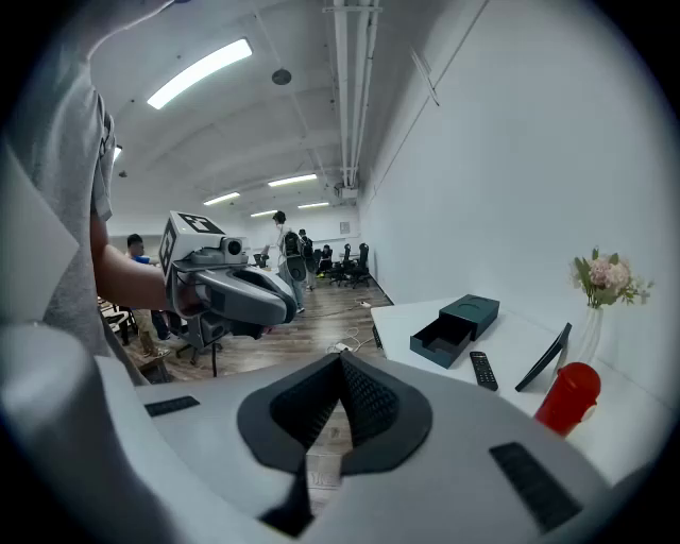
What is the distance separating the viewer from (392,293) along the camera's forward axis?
8.559ft

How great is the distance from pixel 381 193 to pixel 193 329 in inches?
115.91

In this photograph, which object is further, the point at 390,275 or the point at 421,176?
the point at 390,275

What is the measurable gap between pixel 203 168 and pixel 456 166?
4.47m

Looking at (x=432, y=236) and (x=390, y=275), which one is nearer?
(x=432, y=236)

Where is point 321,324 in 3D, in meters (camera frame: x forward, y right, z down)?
(2.264, -0.271, 0.711)

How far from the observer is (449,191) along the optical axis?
0.88 m

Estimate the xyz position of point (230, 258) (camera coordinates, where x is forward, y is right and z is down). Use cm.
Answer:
(17.1, -13.2, -2.0)

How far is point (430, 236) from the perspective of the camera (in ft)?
4.10

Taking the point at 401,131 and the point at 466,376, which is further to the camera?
the point at 401,131

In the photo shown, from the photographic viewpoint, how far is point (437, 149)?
2.903ft

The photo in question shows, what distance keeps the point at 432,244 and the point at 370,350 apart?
3.909 ft

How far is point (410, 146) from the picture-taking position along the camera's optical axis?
1256mm

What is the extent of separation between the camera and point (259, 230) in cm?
501.1

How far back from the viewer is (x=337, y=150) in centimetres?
290.3

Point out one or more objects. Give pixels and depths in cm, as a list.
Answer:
- open drawer (456, 328): 46.8 cm

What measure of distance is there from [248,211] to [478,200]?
5.92 metres

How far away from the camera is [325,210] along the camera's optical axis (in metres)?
5.08
